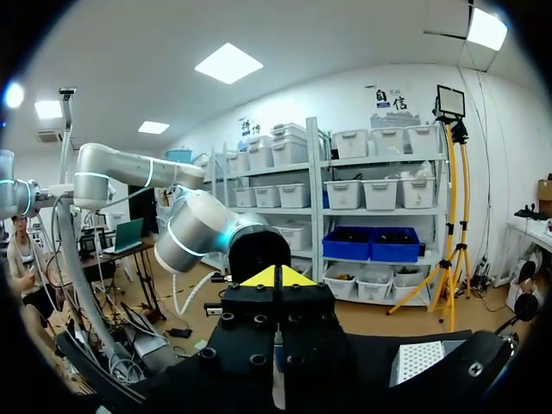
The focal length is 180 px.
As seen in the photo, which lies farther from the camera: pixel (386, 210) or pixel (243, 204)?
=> Pixel (243, 204)
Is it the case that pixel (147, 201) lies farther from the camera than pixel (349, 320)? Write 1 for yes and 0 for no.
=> 1
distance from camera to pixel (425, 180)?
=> 1.00 m
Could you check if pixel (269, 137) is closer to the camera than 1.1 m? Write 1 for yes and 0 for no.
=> 0
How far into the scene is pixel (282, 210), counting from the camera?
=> 1.79 m
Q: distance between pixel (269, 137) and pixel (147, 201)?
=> 4.30 m
